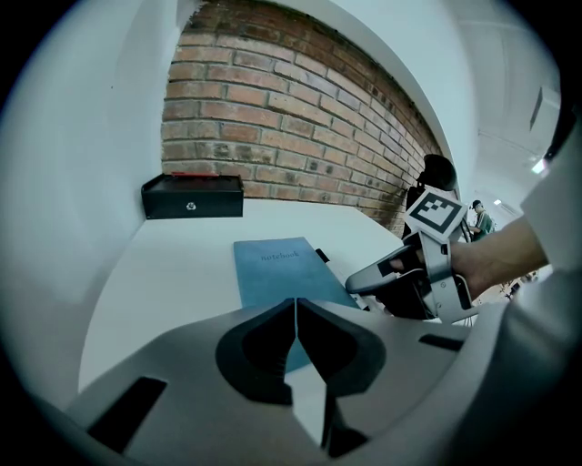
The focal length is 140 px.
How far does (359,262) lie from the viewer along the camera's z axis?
28.6cm

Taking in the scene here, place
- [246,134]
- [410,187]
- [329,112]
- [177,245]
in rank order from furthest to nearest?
[410,187]
[329,112]
[246,134]
[177,245]

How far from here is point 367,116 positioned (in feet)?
1.466

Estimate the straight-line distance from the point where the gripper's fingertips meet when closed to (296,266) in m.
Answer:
0.117

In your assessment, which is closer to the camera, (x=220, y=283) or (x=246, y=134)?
(x=220, y=283)

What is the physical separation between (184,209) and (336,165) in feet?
1.817

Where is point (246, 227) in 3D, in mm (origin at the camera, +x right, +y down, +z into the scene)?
(-105, -10, 306)

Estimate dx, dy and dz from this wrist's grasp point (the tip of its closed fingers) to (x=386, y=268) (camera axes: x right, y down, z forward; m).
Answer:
(0.107, -0.009, 0.038)

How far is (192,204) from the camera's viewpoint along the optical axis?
0.269 m

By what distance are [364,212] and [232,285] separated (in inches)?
31.56

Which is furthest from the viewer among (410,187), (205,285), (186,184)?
(410,187)

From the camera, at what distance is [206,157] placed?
13.34 inches

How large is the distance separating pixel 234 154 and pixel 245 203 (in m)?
0.158

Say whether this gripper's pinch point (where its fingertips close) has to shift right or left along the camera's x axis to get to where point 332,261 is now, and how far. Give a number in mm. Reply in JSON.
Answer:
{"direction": "right", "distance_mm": 72}

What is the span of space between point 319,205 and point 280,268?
41.7 centimetres

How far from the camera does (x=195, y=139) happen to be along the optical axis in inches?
11.75

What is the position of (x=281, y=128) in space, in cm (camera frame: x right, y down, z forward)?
(-3.6, -33.0, 37.7)

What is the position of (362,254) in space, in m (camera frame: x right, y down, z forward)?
(0.171, 0.054, 0.317)

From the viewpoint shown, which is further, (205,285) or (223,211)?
(223,211)

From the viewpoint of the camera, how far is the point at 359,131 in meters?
0.475

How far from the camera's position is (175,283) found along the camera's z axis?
0.151m

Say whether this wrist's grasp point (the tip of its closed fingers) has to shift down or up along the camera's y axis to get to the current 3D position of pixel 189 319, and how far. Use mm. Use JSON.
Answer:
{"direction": "down", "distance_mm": 47}

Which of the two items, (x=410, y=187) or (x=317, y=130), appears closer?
(x=317, y=130)

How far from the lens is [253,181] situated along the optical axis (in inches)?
17.27

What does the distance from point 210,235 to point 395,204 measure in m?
1.128

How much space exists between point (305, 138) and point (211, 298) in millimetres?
513

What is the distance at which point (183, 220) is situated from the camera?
0.270 meters
